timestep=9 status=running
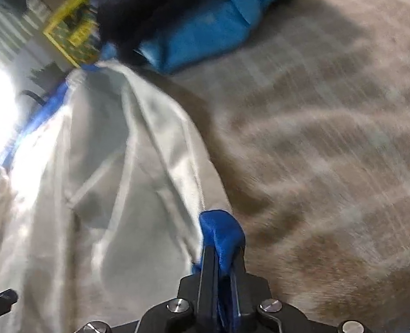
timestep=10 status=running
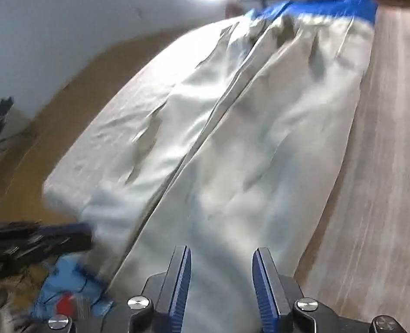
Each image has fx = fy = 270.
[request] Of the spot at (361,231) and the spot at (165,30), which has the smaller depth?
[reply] Out of the spot at (361,231) and the spot at (165,30), closest to the camera is the spot at (361,231).
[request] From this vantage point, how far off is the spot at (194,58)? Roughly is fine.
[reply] Looking through the camera, the spot at (194,58) is about 0.53 metres away.
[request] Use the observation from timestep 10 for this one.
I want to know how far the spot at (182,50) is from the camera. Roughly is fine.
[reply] Relative to the camera, the spot at (182,50) sits at a depth of 0.59 metres.
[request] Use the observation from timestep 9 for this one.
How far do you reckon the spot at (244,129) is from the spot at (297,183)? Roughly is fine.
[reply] The straight-line distance between the spot at (244,129) and the spot at (297,183) is 0.08 metres.
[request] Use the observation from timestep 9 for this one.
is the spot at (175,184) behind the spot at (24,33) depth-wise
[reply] no
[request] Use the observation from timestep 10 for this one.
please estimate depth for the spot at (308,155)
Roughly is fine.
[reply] The camera is separated from the spot at (308,155) by 0.21 metres.
